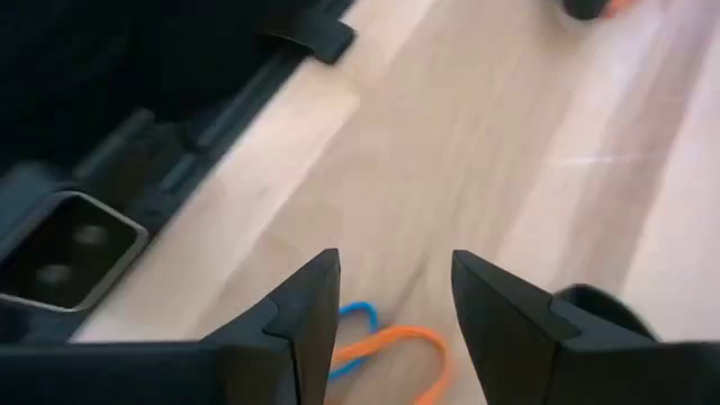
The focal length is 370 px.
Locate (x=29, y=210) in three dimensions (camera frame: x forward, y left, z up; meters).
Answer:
(0.121, 0.112, -0.002)

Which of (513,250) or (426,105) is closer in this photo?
(513,250)

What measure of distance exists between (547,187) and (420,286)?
0.072 m

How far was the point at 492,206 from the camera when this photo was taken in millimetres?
159

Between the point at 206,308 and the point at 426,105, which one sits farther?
the point at 426,105

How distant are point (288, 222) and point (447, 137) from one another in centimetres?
8.5

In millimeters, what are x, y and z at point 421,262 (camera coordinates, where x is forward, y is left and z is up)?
(152, -25, -24)

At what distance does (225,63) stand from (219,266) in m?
0.121

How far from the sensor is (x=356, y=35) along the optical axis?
206 millimetres

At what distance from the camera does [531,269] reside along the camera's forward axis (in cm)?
14.6

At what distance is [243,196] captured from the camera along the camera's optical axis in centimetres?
17.3

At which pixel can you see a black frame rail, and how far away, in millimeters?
(169,158), 174 millimeters

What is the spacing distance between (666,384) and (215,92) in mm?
214

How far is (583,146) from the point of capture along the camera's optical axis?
0.167 m

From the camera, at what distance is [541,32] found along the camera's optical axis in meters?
0.198

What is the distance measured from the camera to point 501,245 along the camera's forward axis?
152 mm

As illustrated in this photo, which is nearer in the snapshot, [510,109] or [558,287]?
[558,287]

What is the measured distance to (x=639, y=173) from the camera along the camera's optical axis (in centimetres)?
15.9
